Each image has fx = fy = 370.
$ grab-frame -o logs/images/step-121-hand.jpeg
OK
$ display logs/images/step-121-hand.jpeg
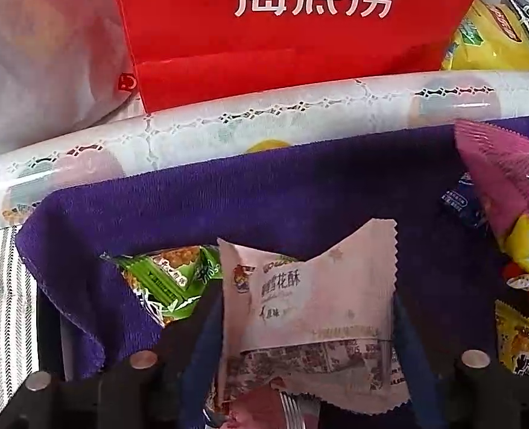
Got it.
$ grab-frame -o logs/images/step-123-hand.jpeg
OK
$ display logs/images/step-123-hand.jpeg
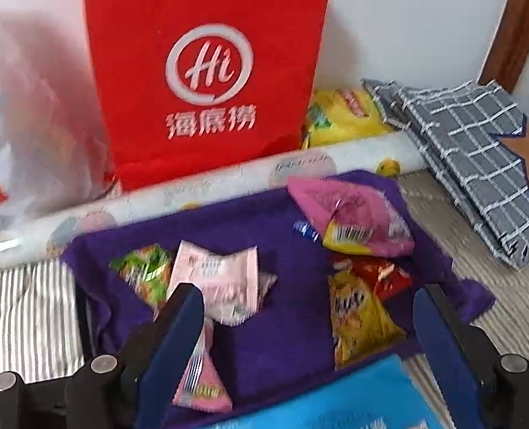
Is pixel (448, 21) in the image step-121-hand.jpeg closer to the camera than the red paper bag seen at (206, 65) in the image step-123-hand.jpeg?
yes
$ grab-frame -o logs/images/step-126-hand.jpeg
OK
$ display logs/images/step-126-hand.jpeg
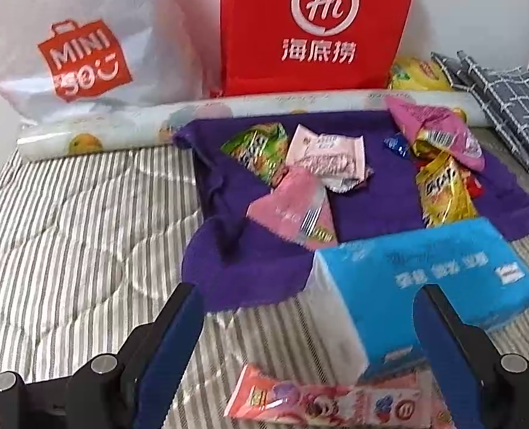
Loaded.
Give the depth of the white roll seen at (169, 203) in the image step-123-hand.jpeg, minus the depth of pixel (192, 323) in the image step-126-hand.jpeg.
25.4 centimetres
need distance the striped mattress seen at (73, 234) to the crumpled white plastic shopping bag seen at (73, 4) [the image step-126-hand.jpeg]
21.7 centimetres
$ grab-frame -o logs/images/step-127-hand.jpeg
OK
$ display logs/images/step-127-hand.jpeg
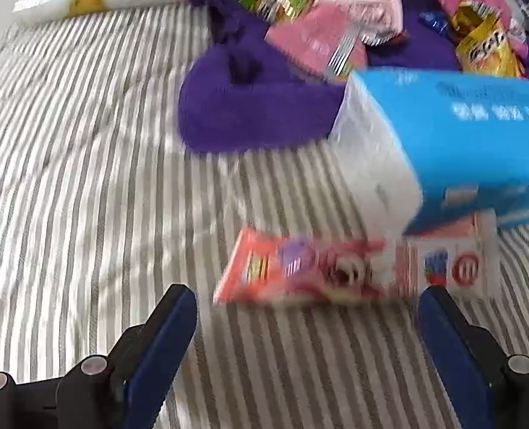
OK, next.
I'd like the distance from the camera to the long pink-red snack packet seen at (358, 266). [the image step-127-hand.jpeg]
14.7 centimetres
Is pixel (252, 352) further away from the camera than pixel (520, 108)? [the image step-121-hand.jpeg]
no
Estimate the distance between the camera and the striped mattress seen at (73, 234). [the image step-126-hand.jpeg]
31.0 centimetres
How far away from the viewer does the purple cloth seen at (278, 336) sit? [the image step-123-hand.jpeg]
30.8 centimetres
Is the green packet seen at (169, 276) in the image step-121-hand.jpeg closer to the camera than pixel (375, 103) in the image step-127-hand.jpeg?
yes
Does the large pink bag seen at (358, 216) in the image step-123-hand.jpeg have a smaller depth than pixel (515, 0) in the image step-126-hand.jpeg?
yes
